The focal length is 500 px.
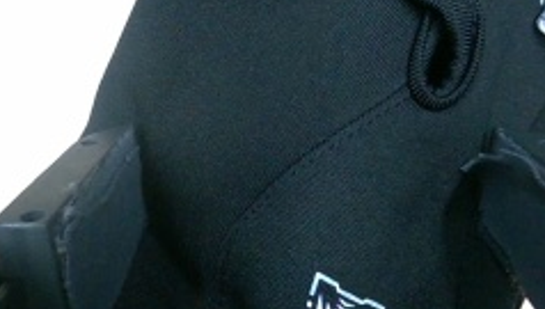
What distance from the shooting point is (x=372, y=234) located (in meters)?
0.081

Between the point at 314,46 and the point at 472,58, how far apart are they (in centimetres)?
2.7

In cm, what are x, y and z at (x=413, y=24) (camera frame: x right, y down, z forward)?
(2.4, -2.2, 8.4)

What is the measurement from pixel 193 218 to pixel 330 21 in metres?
0.041

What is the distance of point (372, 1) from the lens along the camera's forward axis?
8.4 centimetres

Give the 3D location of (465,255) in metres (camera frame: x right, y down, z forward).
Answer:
(0.034, 0.018, 0.087)

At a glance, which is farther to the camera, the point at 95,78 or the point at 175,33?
the point at 95,78

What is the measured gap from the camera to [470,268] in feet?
0.285

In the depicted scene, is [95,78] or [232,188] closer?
[232,188]

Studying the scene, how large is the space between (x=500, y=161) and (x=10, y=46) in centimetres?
10.7

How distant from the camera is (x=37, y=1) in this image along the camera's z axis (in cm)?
11.9

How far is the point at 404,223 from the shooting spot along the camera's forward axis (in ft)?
0.270

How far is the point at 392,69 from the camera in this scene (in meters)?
0.084

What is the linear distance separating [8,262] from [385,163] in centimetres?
5.7

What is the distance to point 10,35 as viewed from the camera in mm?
117

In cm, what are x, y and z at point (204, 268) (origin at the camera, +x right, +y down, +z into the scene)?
(-1.1, 1.9, 8.4)

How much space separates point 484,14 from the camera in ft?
0.280

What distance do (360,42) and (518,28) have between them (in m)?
0.030

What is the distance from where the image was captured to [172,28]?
0.298 ft

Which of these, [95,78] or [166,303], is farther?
[95,78]

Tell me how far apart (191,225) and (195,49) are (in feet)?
0.102
